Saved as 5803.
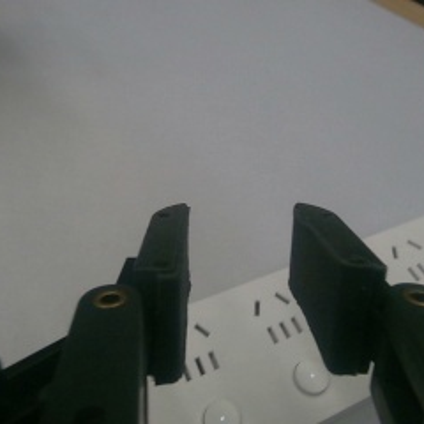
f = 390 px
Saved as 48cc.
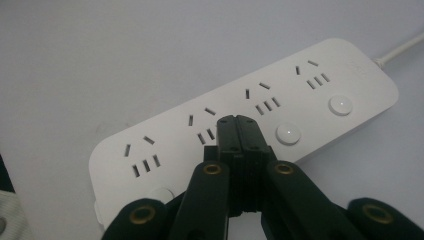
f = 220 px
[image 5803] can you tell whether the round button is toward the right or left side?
right
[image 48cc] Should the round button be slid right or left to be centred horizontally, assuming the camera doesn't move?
left
